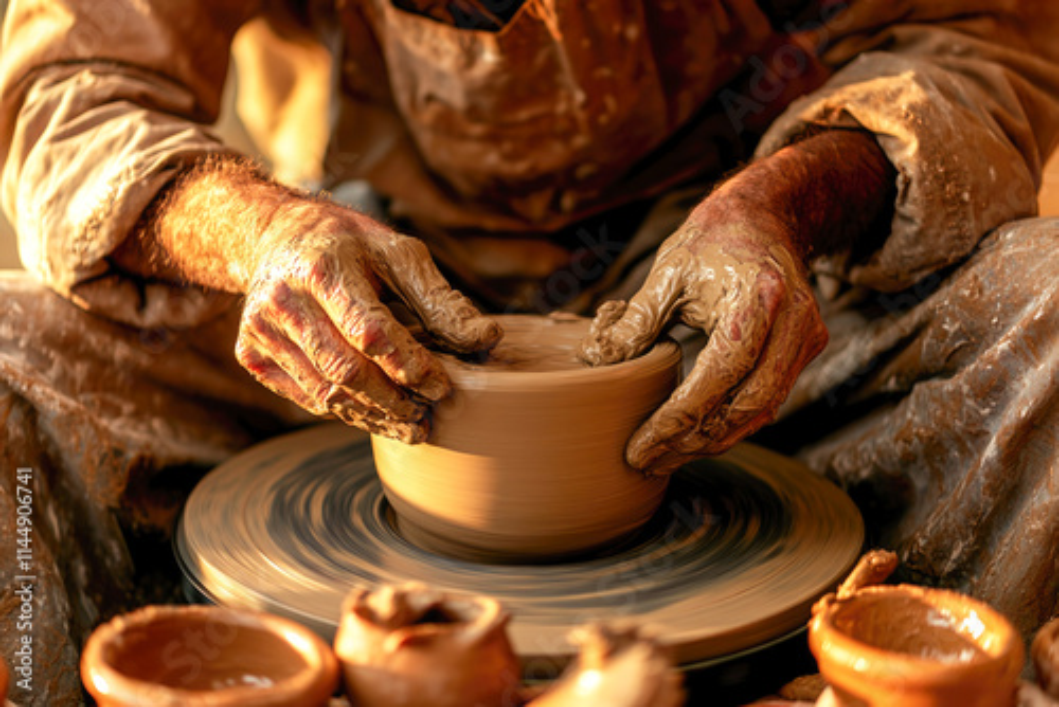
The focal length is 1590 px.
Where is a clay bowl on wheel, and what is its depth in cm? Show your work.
Pixel: (530, 449)
Opposite edges: (399, 528), (678, 363)
Size in the image = √((678 - 399)² + (528 - 363)²) = 324 px
Physical size ≈ 17.0 cm
Distance = focal length × physical size / size in the image = 1590 × 17.0 / 324 = 83.4 cm
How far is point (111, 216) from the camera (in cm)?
94.8
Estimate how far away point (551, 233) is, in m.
1.153
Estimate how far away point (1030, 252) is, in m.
0.938
